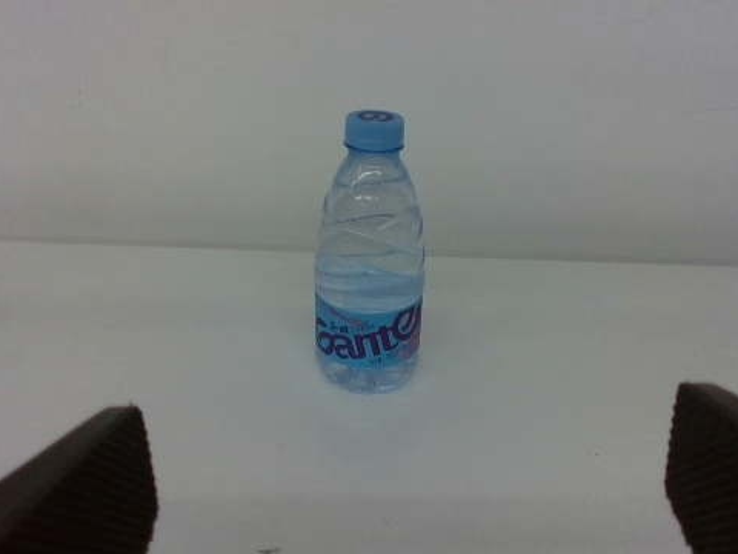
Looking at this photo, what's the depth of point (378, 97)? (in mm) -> approximately 602 mm
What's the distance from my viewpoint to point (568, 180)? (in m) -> approximately 0.640 m
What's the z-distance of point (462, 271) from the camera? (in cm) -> approximately 59.7 cm
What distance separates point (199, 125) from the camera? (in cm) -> approximately 61.5 cm
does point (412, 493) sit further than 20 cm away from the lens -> yes
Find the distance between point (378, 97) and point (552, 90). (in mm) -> approximately 150 mm
